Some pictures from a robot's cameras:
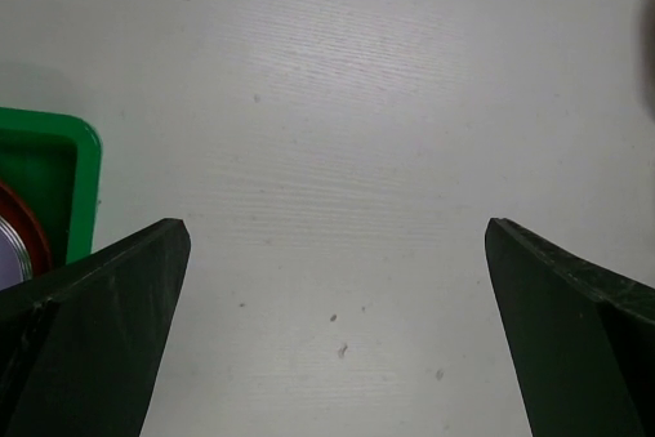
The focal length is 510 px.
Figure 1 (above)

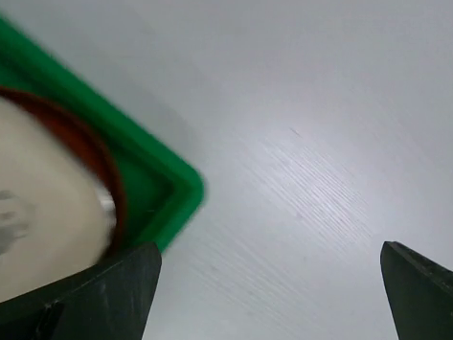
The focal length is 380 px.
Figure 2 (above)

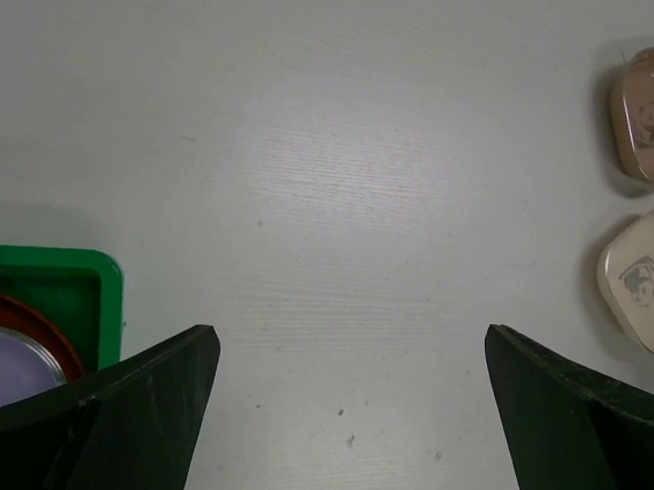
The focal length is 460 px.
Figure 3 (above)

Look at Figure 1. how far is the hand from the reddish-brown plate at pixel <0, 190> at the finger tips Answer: 24.2 centimetres
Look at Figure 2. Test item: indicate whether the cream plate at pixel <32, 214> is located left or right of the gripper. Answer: Left
